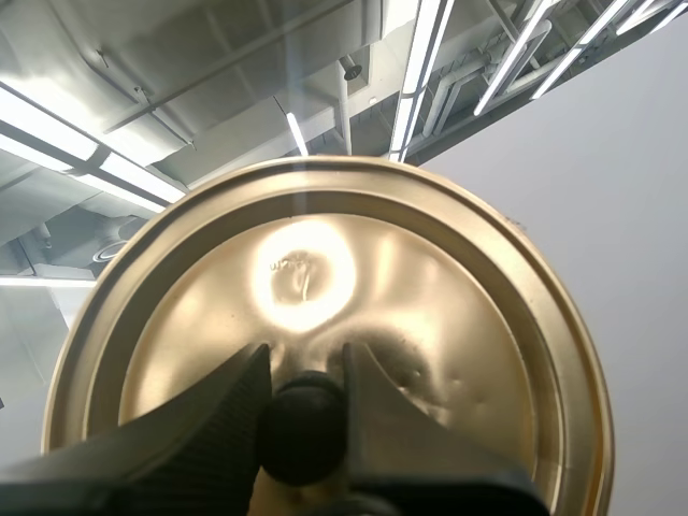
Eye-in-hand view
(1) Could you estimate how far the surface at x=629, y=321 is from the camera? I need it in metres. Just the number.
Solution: 0.461
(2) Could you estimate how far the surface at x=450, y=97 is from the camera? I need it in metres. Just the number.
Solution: 3.681
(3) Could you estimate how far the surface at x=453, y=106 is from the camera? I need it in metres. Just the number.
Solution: 3.924
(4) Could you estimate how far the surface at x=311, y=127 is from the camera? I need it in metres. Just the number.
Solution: 3.150
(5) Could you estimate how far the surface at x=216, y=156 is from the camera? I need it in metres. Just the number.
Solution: 3.120
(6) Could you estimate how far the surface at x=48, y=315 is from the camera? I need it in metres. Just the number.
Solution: 2.863
